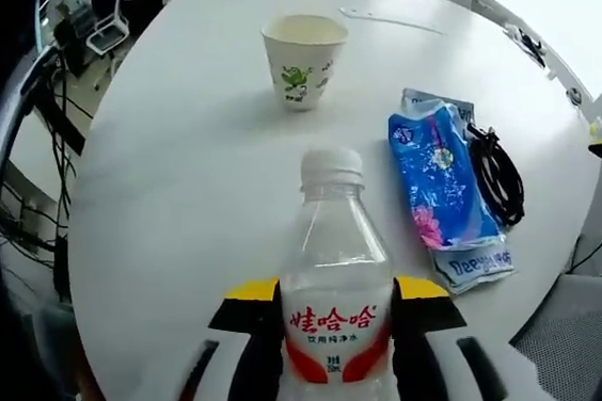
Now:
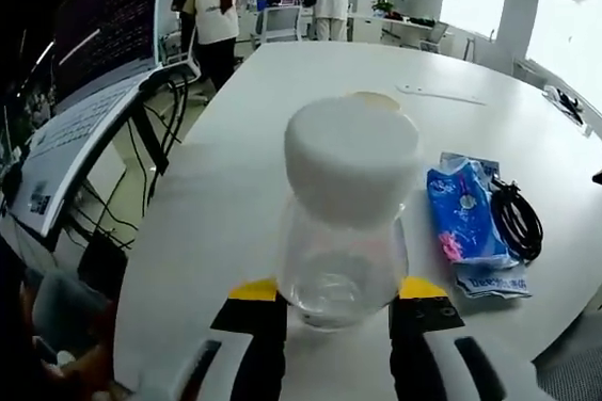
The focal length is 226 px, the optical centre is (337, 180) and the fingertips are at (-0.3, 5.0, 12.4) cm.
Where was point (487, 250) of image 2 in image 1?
[471, 227]
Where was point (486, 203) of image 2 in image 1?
[467, 160]
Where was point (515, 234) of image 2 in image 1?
[496, 194]
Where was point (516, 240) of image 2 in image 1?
[497, 202]
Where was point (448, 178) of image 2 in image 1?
[416, 125]
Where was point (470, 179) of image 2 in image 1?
[446, 129]
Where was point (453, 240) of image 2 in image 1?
[430, 217]
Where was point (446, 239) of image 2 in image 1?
[423, 218]
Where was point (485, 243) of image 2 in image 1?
[468, 217]
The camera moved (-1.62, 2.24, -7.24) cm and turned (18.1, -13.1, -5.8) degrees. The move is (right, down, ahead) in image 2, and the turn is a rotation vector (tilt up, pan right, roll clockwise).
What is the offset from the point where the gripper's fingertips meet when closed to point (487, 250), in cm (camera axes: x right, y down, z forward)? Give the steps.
In image 1: (471, 227)
Lens distortion: significant, but it mostly cancels in the depth
Corrected for the turn = (471, 227) rotated by (-18.1, 13.1, 5.8) degrees = (573, 353)
Parallax in y = 353 - 250 = 103 px
Pixels from centre = 353 - 180 = 173 px
Depth = (focal length × move down - pixels from centre × move ahead) / parallax = (226 × 2.24 - 173 × (-7.24)) / 103 = (506.24 - (-1252.52)) / 103 = 1758.76 / 103 = 17.1 cm
Right of the camera ≈ 14.1 cm
Down from the camera ≈ 6.6 cm
Offset = (right, down, depth) - fingertips = (14.1, 6.6, 17.1) - (-0.3, 5.0, 12.4) = (14.4, 1.6, 4.7) cm
If I closed now, would that point be between the fingertips? no
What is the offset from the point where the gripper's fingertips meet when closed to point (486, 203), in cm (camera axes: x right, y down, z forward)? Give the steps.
In image 1: (467, 160)
Lens distortion: too large to triangulate
Depth by eye ≈ 21.4 cm
Right of the camera ≈ 16.7 cm
Down from the camera ≈ 2.6 cm
Offset = (right, down, depth) - fingertips = (16.7, 2.6, 21.4) - (-0.3, 5.0, 12.4) = (17.0, -2.4, 9.0) cm
If I closed now, would that point be between the fingertips? no
